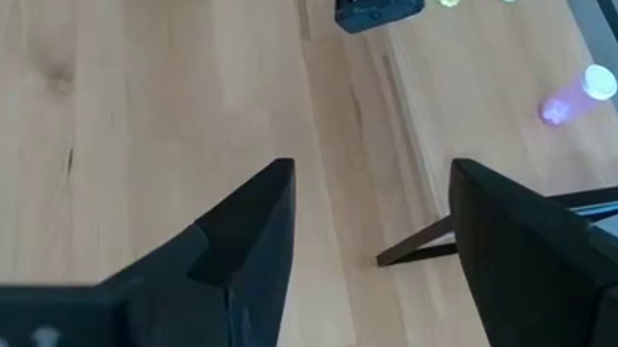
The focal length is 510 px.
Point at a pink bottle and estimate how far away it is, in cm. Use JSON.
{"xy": [592, 89], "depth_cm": 37.3}
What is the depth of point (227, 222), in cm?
7.5
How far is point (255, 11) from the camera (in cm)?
58.4
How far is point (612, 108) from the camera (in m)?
0.443
